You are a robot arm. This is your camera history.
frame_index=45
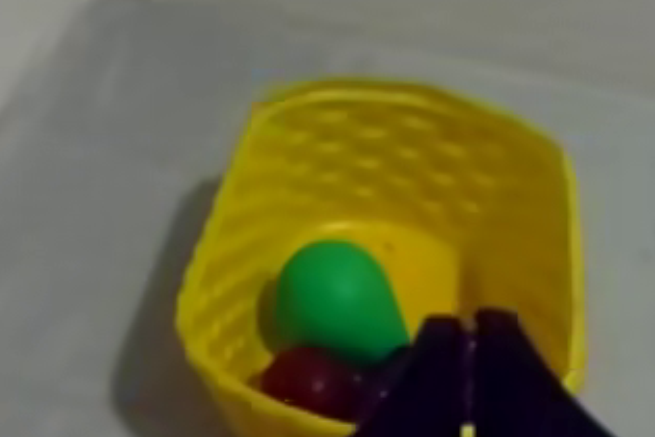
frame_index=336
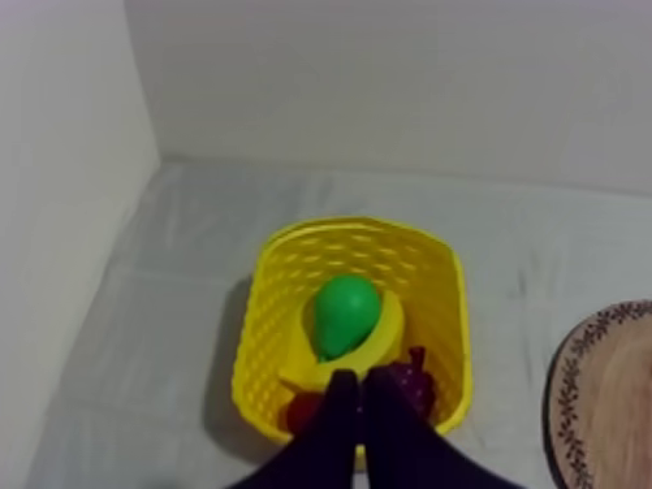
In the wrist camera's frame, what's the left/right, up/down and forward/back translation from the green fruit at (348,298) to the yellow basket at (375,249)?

0.027 m to the right / 0.048 m up / 0.020 m forward.

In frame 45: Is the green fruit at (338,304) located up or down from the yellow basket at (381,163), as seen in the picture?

Down.

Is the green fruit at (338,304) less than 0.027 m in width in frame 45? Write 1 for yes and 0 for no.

0

